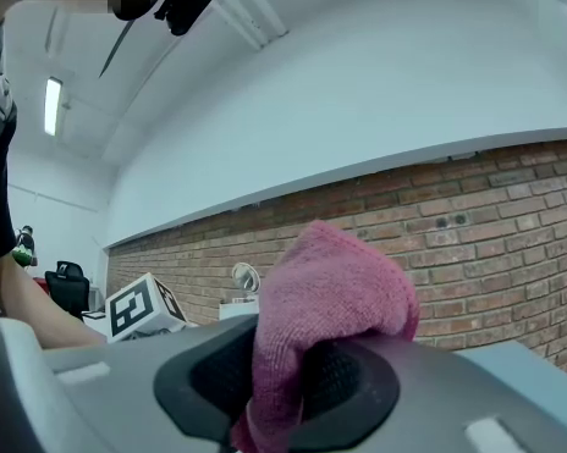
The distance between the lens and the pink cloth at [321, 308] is 8 centimetres.
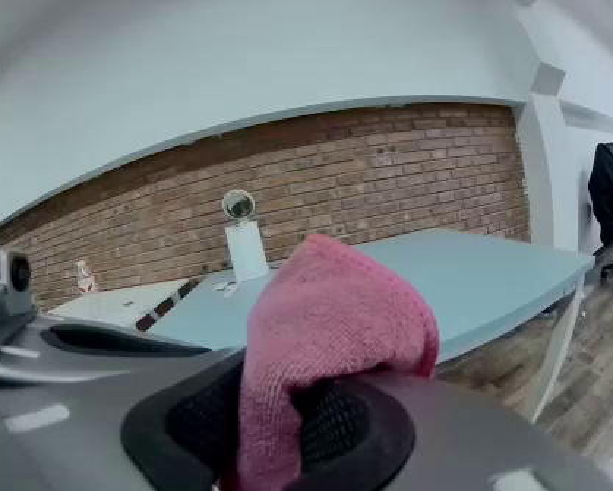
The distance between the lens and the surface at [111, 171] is 90 centimetres.
